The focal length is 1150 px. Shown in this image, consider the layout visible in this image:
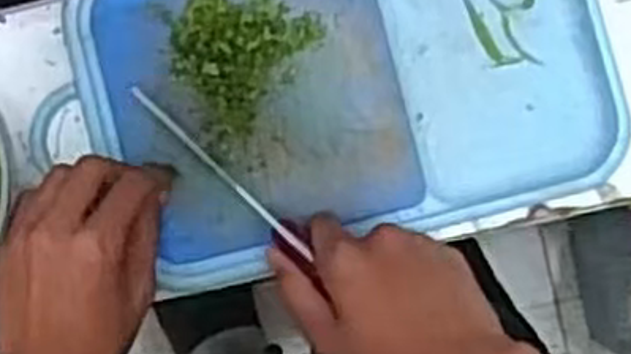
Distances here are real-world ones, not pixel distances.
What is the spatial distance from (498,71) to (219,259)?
0.202 metres

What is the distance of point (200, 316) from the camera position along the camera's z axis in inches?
57.96

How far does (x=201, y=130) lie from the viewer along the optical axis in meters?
0.655

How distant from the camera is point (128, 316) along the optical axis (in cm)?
59.2

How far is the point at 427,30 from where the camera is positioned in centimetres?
69.5

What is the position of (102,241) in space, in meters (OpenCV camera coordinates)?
(-0.106, 0.032, 0.566)

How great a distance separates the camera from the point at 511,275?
1.514m

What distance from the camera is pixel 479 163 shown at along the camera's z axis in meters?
0.696

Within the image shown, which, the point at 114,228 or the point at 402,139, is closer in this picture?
the point at 114,228

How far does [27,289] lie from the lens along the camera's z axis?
57.9cm

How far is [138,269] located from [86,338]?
5.4 cm

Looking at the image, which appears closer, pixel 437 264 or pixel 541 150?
pixel 437 264

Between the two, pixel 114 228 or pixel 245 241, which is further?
pixel 245 241

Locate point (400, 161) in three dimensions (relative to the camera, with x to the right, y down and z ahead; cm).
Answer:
(4.9, -0.9, 67.6)

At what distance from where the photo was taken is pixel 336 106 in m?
0.664

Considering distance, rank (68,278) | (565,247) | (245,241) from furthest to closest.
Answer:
1. (565,247)
2. (245,241)
3. (68,278)

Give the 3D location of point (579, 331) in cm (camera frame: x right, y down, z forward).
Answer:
(33.3, 19.5, 151.6)

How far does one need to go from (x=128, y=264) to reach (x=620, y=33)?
0.341 m

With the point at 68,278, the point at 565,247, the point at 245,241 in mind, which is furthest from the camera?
the point at 565,247

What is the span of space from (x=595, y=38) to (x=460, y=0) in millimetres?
80

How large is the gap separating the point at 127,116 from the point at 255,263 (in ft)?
0.372

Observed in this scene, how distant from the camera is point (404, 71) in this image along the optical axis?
2.270 feet
